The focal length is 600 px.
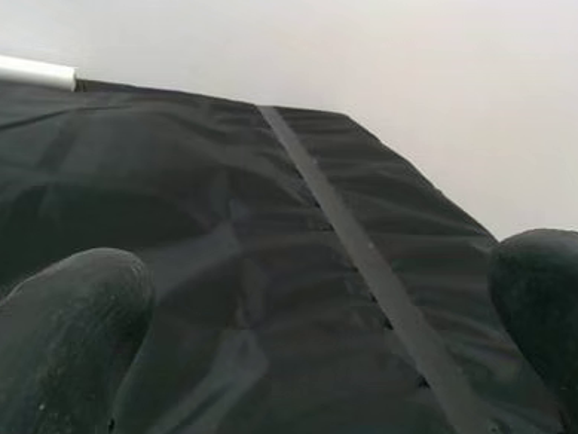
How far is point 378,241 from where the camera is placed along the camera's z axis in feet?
1.257

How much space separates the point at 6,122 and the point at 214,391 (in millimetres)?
318

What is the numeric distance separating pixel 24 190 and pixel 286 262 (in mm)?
152

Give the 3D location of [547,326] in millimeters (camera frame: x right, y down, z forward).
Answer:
(36, 15, 87)

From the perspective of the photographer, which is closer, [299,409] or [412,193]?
[299,409]

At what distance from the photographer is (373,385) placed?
24.6cm

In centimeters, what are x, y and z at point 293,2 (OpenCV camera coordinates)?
(0.4, -23.2, 64.4)

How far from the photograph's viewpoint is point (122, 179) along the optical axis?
1.260 ft

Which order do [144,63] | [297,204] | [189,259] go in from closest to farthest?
[189,259]
[297,204]
[144,63]

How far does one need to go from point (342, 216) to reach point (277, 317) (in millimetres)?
147

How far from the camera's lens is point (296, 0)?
0.644m

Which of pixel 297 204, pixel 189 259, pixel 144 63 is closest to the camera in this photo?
pixel 189 259

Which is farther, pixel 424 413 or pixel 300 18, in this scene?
pixel 300 18

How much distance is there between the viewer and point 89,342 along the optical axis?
0.072m

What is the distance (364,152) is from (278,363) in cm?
35.5

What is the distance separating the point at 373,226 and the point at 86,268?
0.333 m

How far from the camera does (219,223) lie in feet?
1.173

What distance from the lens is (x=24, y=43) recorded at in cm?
61.5

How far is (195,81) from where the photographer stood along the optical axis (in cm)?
65.8

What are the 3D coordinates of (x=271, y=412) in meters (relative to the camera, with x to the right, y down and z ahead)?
(-0.007, 0.070, 0.218)

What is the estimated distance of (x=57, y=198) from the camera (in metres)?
0.336

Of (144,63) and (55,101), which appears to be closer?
(55,101)

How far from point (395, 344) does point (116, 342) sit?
0.216 meters
